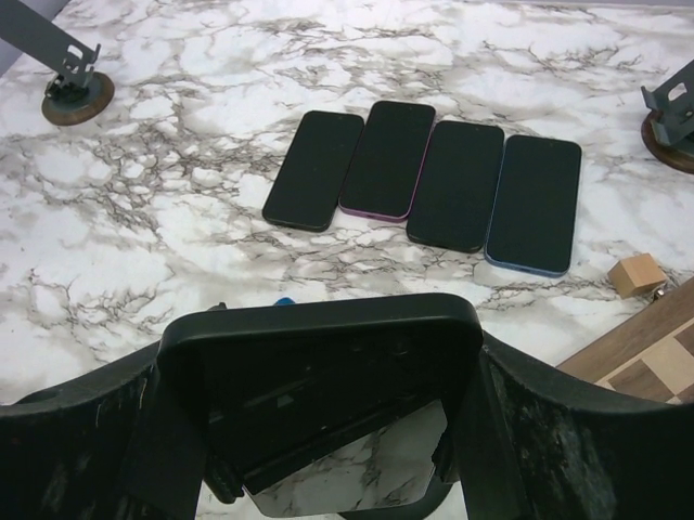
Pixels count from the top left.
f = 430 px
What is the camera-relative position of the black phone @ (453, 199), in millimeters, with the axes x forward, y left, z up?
(399, -97, 59)
